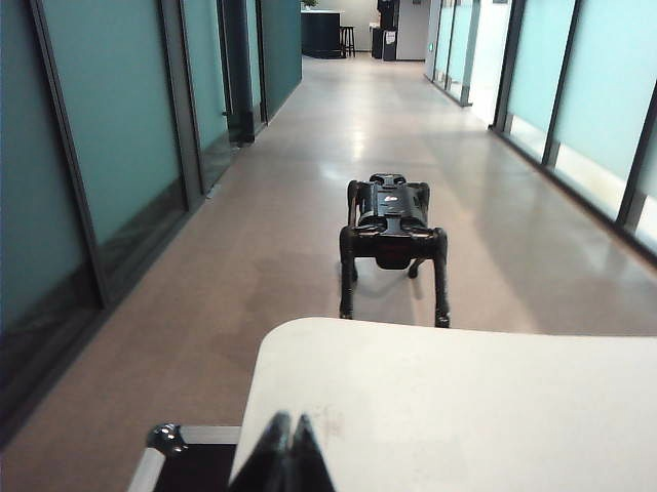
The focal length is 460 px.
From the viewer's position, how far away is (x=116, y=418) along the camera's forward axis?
1271 mm

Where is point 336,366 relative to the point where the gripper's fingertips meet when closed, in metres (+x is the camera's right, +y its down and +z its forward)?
(0.009, 0.055, 0.269)

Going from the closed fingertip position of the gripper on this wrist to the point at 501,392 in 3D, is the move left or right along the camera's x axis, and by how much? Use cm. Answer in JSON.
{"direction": "right", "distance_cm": 13.0}

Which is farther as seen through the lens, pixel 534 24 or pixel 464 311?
pixel 534 24

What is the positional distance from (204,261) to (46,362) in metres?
0.792

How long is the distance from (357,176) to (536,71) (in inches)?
63.19

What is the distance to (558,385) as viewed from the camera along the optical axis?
351mm

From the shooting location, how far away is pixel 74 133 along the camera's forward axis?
4.970ft

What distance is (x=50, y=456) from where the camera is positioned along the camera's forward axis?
115.5cm

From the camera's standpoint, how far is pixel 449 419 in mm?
318

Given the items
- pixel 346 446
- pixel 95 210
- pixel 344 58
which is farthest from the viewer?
pixel 344 58

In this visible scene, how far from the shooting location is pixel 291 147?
3.886 metres

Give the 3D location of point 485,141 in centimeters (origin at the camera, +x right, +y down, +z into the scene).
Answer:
(130.4, -93.1, 411.9)

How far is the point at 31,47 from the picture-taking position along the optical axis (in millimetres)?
1264

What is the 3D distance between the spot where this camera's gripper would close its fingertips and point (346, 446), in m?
0.221

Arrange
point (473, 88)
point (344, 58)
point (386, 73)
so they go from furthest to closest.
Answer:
point (344, 58)
point (386, 73)
point (473, 88)

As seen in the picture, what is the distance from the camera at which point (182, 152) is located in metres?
2.402

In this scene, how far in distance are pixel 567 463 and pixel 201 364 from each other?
1337 millimetres

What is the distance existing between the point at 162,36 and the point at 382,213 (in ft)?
4.642

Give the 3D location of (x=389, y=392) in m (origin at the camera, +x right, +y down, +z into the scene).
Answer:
(0.038, 0.106, 0.340)

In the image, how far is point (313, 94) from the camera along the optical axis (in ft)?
19.432

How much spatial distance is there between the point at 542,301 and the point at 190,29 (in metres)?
2.260

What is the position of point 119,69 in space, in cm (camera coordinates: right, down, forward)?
(-82.3, -67.5, 177.3)

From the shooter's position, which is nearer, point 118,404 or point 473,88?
point 118,404

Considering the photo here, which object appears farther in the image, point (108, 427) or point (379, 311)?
point (379, 311)

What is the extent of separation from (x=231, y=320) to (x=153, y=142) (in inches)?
37.08

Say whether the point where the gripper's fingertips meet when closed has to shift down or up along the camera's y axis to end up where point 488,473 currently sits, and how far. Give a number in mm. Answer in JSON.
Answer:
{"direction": "down", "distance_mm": 98}
